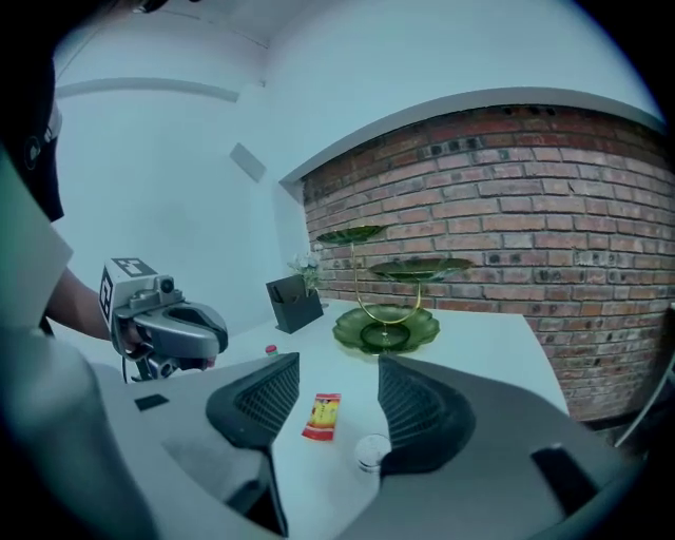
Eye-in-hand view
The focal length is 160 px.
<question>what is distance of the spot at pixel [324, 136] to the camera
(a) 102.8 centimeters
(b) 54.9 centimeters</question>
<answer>(b) 54.9 centimeters</answer>
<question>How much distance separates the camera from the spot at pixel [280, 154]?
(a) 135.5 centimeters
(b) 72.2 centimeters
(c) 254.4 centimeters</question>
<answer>(b) 72.2 centimeters</answer>
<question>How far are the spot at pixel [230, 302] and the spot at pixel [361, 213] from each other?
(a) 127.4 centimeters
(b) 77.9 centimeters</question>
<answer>(b) 77.9 centimeters</answer>
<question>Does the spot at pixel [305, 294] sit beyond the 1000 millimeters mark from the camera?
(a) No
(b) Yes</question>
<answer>(a) No</answer>
